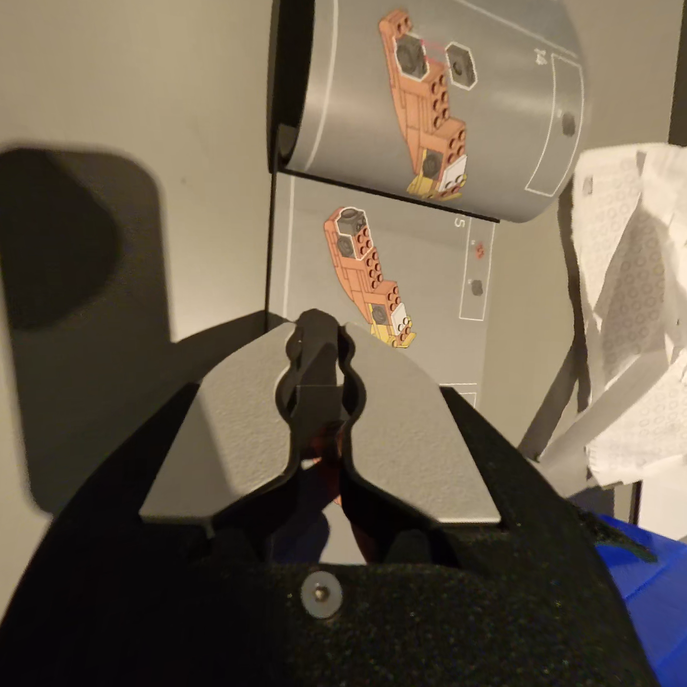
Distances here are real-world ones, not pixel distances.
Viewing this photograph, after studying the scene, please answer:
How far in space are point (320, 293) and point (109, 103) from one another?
97 millimetres

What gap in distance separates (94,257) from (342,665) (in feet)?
0.429

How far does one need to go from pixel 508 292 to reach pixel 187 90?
186 mm

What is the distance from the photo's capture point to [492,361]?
21.1 cm

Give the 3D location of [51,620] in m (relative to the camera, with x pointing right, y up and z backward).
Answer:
(-0.042, -0.039, -0.046)

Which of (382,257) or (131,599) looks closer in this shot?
(131,599)

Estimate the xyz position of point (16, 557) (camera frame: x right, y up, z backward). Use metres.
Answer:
(-0.109, -0.072, -0.107)

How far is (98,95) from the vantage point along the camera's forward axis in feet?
0.367

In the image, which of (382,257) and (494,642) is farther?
(382,257)

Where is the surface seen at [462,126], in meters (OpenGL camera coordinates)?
(0.043, 0.080, -0.135)

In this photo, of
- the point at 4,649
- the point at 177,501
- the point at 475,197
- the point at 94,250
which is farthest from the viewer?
the point at 475,197

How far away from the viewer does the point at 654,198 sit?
0.791 ft

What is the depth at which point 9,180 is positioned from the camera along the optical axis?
10.2cm

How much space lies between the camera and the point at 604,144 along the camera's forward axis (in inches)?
9.72

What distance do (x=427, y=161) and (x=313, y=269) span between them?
0.060m

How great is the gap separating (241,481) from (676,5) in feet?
1.395

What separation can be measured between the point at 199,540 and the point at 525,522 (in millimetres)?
58

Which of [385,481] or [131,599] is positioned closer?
[131,599]

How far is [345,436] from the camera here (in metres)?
0.080

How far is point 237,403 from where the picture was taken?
0.087 m

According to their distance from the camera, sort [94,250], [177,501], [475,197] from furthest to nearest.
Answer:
[475,197] > [94,250] > [177,501]

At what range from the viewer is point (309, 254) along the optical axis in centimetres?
14.7

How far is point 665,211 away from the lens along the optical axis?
241mm
